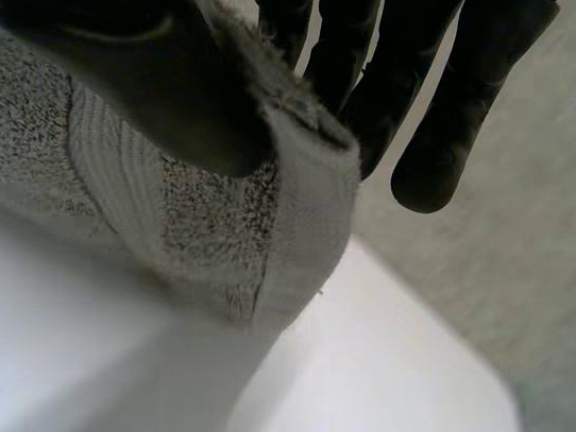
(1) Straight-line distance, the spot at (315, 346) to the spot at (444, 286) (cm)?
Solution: 35.1 cm.
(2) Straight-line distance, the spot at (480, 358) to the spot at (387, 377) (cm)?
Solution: 26.4 cm.
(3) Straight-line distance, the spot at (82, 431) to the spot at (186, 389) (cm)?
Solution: 6.4 cm.
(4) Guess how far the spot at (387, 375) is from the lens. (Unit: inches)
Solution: 15.8 in.
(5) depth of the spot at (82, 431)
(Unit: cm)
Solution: 20.2 cm.
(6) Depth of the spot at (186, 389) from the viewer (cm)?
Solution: 25.4 cm.
